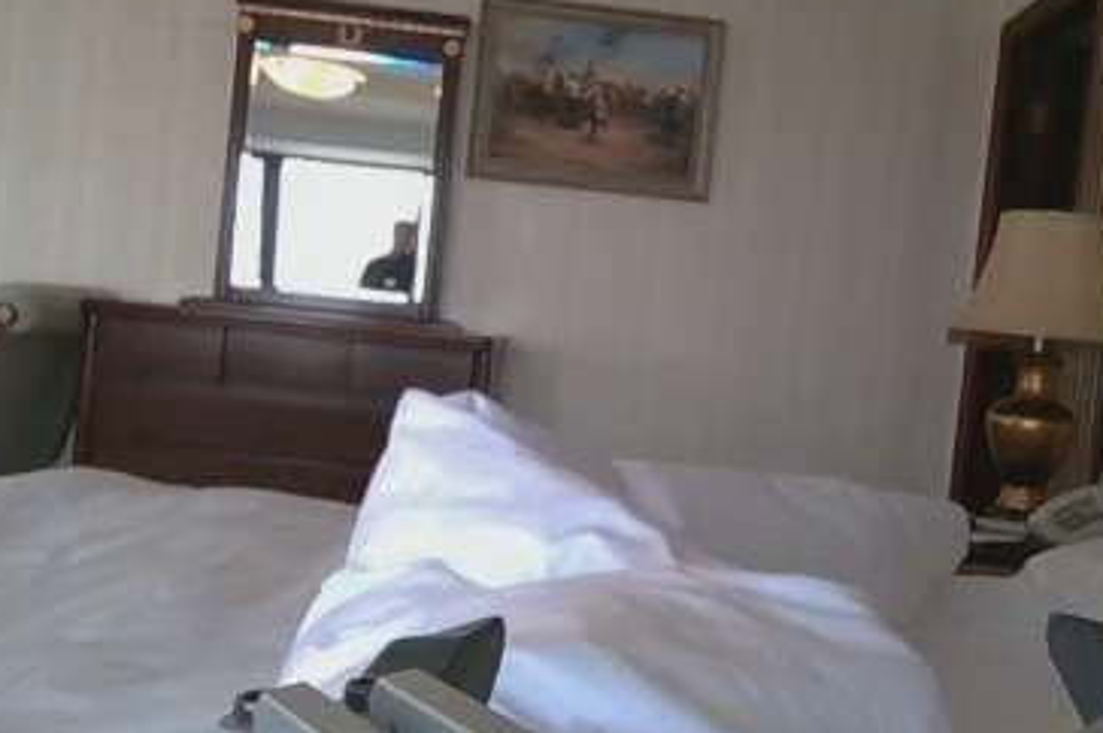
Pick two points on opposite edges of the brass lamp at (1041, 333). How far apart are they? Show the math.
True size ≈ 56.2 cm
Endpoints: (1013, 214), (1070, 453)
Apparent size = sqrt((1070 - 1013)^2 + (453 - 214)^2) = 246 px
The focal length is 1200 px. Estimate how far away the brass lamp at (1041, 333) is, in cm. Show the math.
Distance from the camera = focal length * true size / apparent size = 1200 * 56.2 / 246 = 274.1 cm
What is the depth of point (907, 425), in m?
4.043
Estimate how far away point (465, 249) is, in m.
3.878
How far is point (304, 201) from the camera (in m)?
3.788
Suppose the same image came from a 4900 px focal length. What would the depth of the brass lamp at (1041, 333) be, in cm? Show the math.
Distance from the camera = focal length * true size / apparent size = 4900 * 56.2 / 246 = 1119.4 cm
